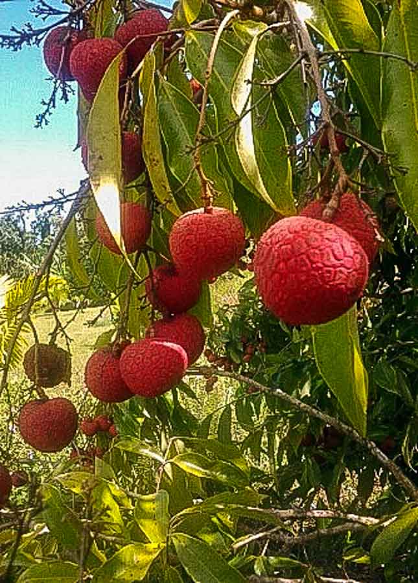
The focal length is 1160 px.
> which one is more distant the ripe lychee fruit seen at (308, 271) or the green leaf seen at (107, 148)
green leaf
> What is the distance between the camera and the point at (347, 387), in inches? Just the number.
19.5
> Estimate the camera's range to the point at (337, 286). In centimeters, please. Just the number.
37.9
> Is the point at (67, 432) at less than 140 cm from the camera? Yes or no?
Yes
